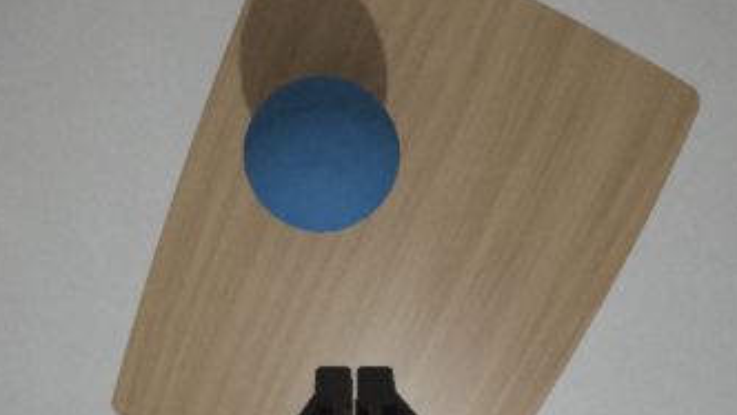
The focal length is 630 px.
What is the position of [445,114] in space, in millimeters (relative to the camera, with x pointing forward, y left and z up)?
(298, -37, 44)

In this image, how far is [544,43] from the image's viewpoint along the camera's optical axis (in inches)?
11.41

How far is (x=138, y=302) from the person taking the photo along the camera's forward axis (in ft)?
1.049

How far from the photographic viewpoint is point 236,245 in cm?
31.2

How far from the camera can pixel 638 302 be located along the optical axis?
331 millimetres

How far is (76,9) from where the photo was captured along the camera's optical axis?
276 millimetres

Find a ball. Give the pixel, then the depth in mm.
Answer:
[320, 154], 234 mm

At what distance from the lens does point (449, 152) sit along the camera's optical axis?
30.3 cm

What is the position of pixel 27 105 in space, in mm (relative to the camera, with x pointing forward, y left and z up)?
(288, 174, 53)

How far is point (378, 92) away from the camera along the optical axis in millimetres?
294

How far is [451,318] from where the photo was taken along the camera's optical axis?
328mm
